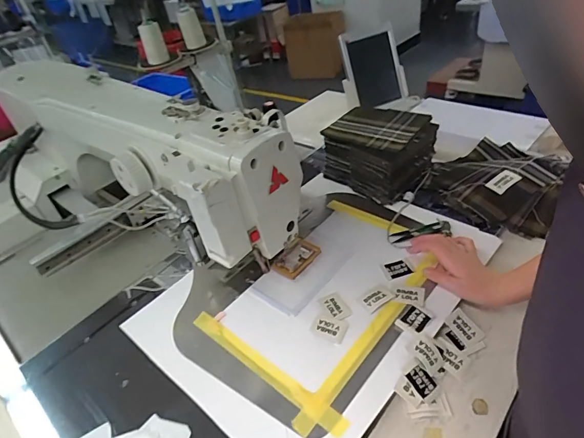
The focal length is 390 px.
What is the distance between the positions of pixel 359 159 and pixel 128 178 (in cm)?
40.6

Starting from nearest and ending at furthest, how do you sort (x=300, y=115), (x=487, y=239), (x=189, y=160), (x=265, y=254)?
(x=189, y=160), (x=265, y=254), (x=487, y=239), (x=300, y=115)

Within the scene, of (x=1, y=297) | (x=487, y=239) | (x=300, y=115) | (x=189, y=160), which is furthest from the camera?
(x=300, y=115)

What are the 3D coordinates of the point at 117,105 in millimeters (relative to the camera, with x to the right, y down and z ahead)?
(-287, -186, 648)

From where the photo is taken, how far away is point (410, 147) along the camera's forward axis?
28.50 inches

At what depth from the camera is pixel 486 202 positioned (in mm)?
705

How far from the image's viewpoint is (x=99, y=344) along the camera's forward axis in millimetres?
597

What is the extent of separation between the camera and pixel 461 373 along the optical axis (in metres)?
0.507

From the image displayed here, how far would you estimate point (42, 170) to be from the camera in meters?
0.851

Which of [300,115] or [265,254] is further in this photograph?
[300,115]

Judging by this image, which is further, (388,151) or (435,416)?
(388,151)

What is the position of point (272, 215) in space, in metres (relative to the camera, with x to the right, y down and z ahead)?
(-0.027, -0.005, 0.548)

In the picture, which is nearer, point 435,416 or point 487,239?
point 435,416

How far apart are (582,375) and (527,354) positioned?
9.9 centimetres

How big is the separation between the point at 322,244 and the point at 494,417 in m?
0.355

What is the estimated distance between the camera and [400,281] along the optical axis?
0.613 m

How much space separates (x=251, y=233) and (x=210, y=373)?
19.8cm

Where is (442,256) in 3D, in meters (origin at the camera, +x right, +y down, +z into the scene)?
(0.231, 0.058, 0.605)

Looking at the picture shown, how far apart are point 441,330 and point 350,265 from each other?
0.173 meters

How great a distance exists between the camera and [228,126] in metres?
0.521

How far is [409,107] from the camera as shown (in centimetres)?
108.7

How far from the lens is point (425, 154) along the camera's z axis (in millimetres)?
785

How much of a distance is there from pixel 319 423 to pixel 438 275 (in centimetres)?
26.9
